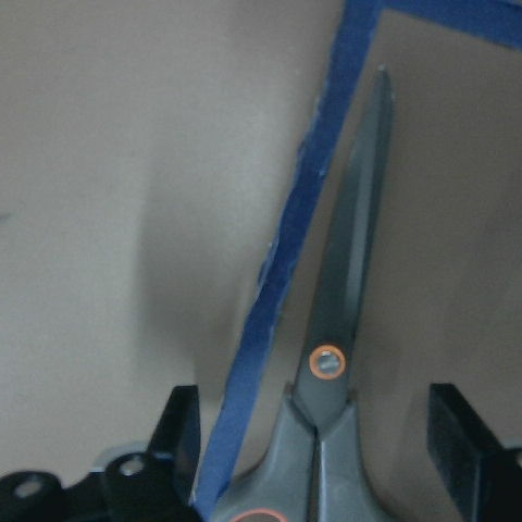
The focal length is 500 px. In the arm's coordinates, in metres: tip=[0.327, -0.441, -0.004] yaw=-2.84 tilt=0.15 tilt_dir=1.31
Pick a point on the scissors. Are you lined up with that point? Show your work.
Scissors: pixel (309, 477)
Going straight down, the gripper lands at: (311, 443)
Gap right in the picture ≈ 0.000 m
Gap up in the picture ≈ -0.007 m
Picture right, in the arm's axes = (cos(yaw), sin(yaw)) = (cos(-2.84), sin(-2.84)) = (-0.955, -0.297)
Picture up, in the arm's axes = (-sin(yaw), cos(yaw)) = (0.297, -0.955)
Move = gap right * picture right + gap up * picture up = 0.000 * (-0.955, -0.297) + (-0.007) * (0.297, -0.955) = (-0.002, 0.007) m
Target = tip + move = (0.327, -0.441) + (-0.002, 0.007) = (0.325, -0.434) m
Distance to move = sqrt((-0.002)^2 + 0.007^2) = 0.007 m
Lined up (within 0.02 m)? 0.007 < 0.02, so yes
